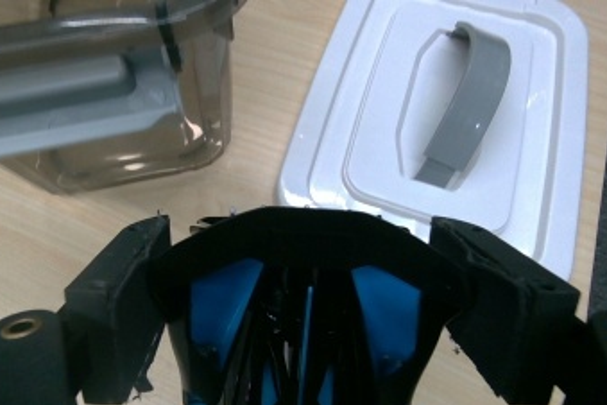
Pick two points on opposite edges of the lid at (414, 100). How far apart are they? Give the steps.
Actual span ≈ 17.3 cm
Endpoints: (318, 75), (585, 145)
Span in the image = √((585 - 318)² + (145 - 75)²) = 276 px
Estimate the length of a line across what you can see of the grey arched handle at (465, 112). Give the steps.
Actual span ≈ 8.9 cm
Endpoints: (448, 181), (485, 33)
Span in the image = √((485 - 448)² + (181 - 33)²) = 153 px
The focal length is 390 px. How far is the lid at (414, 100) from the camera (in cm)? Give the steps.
Distance from the camera = focal length × actual span / span in the image = 390 × 17.3 / 276 = 24.4 cm
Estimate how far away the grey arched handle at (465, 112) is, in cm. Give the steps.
Distance from the camera = focal length × actual span / span in the image = 390 × 8.9 / 153 = 22.7 cm
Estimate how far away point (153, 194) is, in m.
0.238
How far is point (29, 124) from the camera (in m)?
0.137
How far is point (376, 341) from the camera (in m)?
0.080
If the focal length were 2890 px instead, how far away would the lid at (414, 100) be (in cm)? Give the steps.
Distance from the camera = focal length × actual span / span in the image = 2890 × 17.3 / 276 = 181.1 cm
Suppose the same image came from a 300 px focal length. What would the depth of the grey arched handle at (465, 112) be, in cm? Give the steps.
Distance from the camera = focal length × actual span / span in the image = 300 × 8.9 / 153 = 17.5 cm
